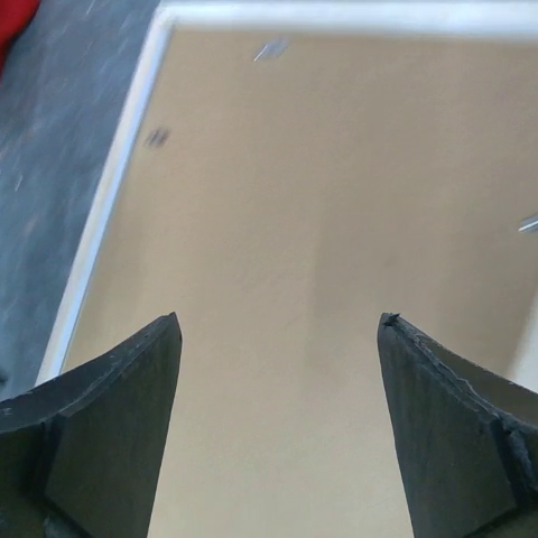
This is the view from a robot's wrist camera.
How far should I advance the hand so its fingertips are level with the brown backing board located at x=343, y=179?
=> 140 mm
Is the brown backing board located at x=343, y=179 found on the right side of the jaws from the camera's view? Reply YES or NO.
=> YES
